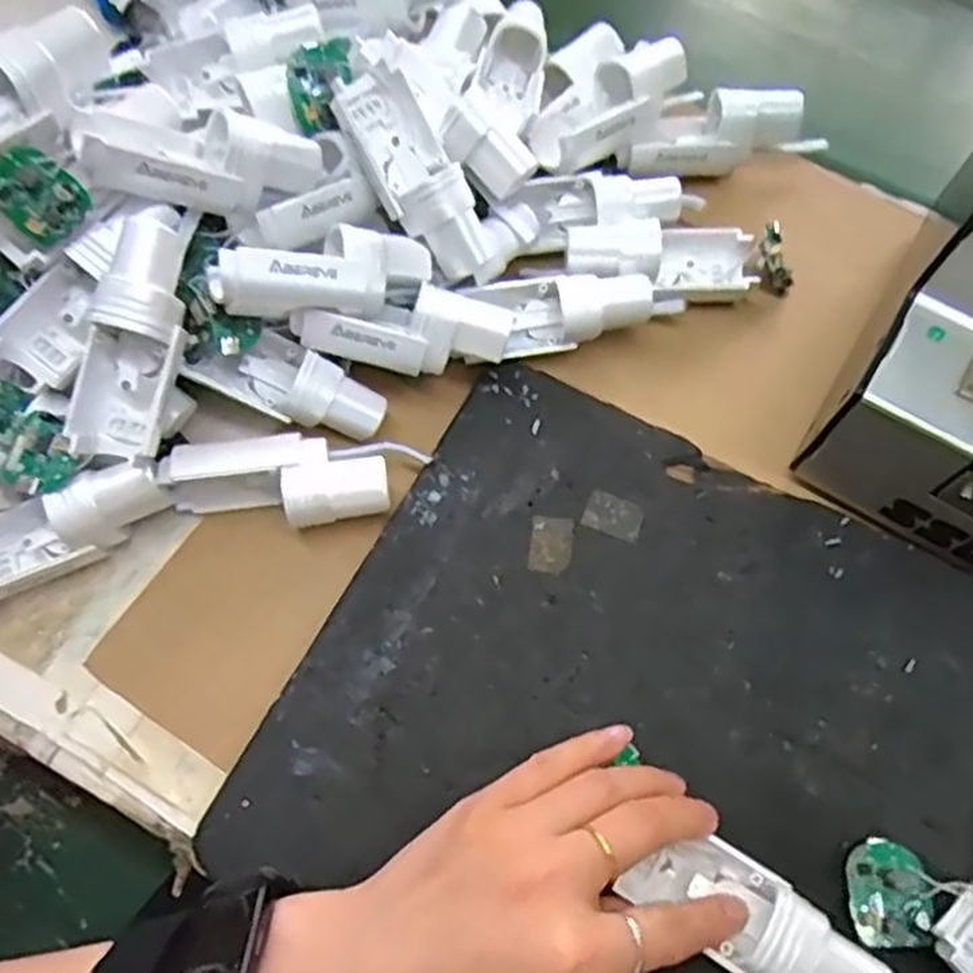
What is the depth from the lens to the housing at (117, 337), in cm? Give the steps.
Edge pixels: (160, 221), (108, 458)
True span across the view ≈ 9.6 cm
Span in pixels = √((160 - 108)² + (458 - 221)²) = 243 px
Focal length ≈ 820 px
Distance from the camera = focal length × true span / span in pixels = 820 × 9.6 / 243 = 32.4 cm
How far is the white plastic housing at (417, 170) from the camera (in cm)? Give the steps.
Edge pixels: (359, 76), (472, 276)
True span across the view ≈ 10.0 cm
Span in pixels = √((472 - 359)² + (276 - 76)²) = 230 px
Distance from the camera = focal length × true span / span in pixels = 820 × 10.0 / 230 = 35.7 cm
